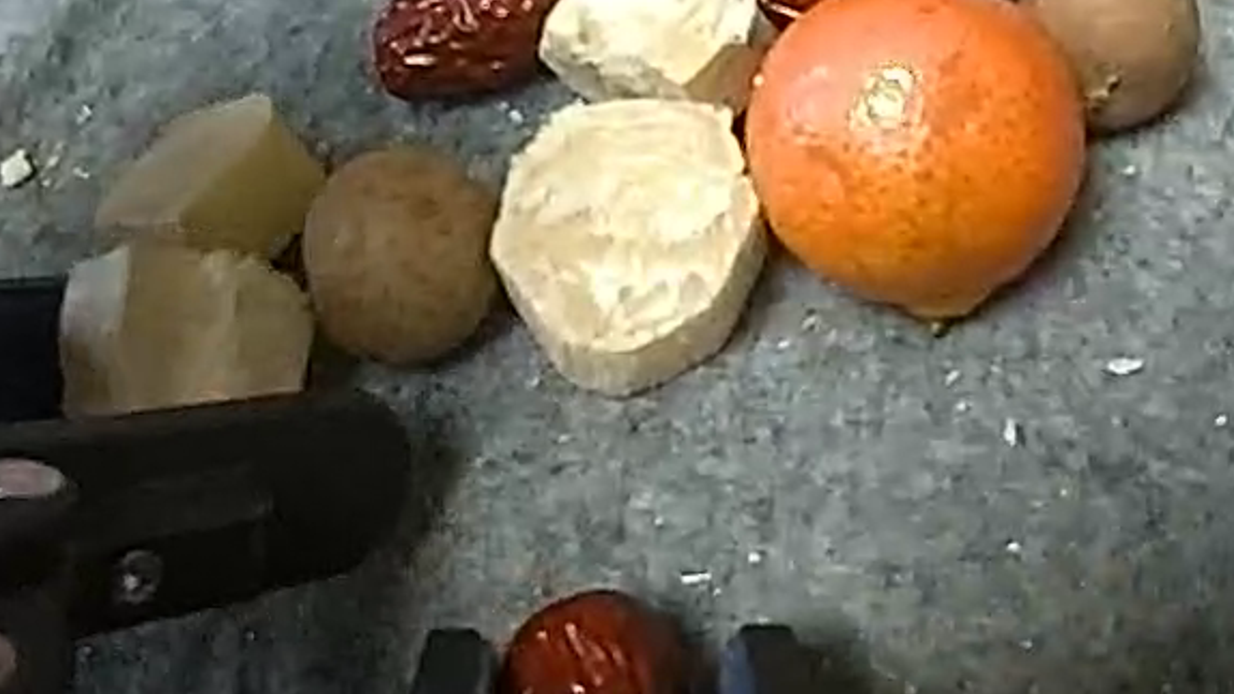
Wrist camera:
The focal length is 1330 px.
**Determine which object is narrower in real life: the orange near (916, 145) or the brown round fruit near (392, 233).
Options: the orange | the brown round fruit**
the brown round fruit

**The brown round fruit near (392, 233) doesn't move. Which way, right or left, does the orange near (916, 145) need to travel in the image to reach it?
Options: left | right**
left

